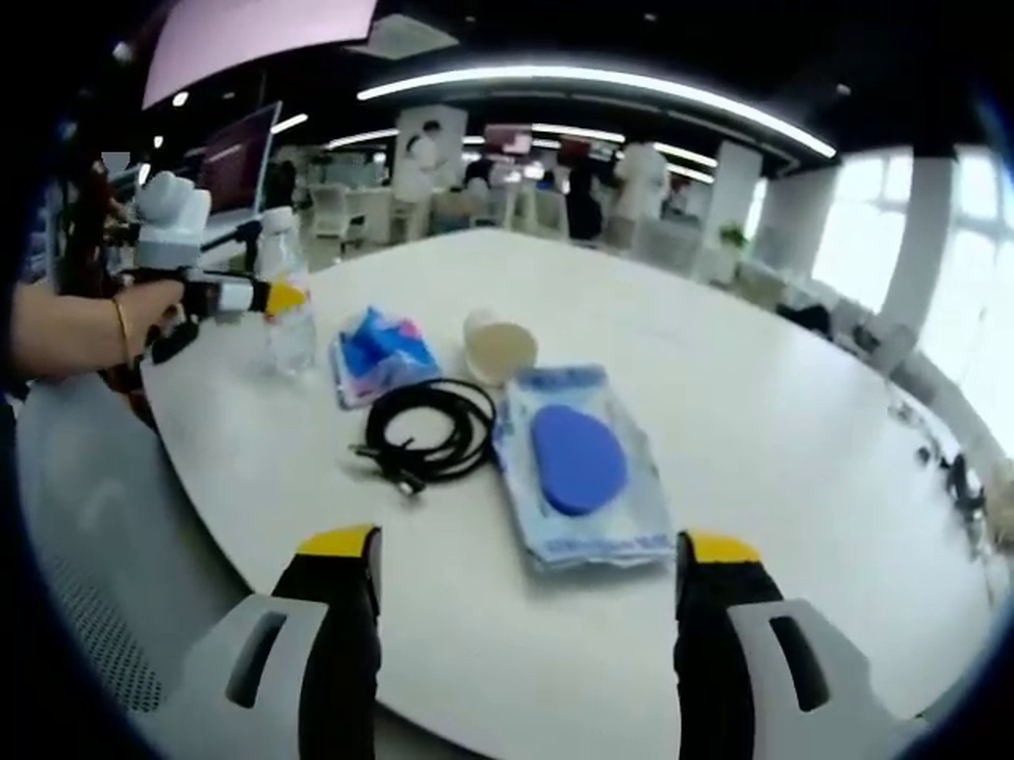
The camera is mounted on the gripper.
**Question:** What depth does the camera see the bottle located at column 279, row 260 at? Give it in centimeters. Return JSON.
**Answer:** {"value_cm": 24.2}

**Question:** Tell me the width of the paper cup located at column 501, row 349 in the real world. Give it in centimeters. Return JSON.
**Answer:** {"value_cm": 6.9}

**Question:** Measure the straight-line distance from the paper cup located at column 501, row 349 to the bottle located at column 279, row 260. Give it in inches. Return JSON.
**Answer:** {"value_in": 9.5}

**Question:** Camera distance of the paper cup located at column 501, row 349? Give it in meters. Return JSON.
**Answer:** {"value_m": 0.322}

